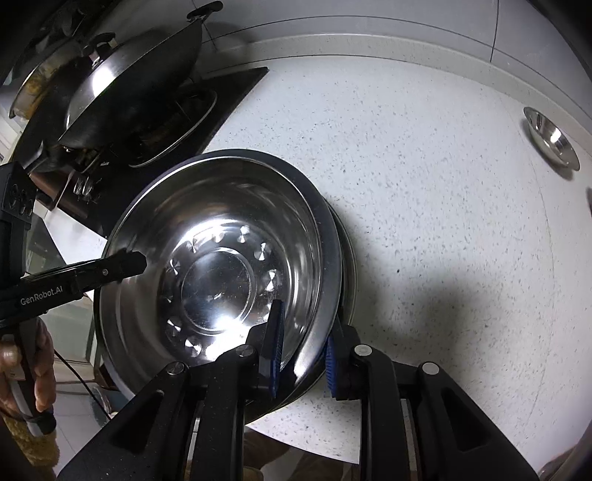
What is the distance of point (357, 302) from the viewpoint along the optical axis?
162 mm

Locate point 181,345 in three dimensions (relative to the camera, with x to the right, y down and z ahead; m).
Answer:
(-0.091, 0.075, 0.150)

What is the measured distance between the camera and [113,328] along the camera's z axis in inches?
4.93

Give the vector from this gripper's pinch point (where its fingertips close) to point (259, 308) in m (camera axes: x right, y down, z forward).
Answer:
(-0.028, 0.006, 0.027)

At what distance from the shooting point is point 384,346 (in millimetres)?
144

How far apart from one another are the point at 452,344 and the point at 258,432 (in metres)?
0.164

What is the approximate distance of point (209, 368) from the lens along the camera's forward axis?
0.073 meters

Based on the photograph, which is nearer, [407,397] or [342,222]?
[407,397]

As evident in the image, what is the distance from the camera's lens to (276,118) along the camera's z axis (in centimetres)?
26.0

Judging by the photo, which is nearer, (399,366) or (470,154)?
(399,366)

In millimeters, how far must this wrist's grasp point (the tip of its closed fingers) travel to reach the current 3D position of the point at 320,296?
29

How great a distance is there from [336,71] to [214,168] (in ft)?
0.981

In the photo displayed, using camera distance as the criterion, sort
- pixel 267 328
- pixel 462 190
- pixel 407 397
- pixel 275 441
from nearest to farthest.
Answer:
pixel 407 397, pixel 267 328, pixel 275 441, pixel 462 190

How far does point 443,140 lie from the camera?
20.2 cm

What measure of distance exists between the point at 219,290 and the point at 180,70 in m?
0.304

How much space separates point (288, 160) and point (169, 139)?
8.45 inches

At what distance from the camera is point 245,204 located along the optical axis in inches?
6.66

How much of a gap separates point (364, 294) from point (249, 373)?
11.4 centimetres

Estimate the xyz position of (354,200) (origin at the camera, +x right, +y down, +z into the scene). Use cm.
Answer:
(4.9, -4.3, 19.2)

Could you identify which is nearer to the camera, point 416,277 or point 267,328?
point 267,328

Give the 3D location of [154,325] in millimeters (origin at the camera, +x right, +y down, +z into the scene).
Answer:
(-120, 63, 155)

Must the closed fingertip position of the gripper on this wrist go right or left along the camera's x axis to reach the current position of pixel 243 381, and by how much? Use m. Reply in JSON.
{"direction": "left", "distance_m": 0.020}

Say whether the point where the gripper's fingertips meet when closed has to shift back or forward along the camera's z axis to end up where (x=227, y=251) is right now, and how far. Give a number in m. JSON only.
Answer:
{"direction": "forward", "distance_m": 0.047}

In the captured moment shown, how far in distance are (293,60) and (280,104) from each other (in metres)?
0.184

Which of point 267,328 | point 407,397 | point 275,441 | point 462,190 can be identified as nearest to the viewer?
point 407,397

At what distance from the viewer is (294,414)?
0.139 meters

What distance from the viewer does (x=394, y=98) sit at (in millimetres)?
242
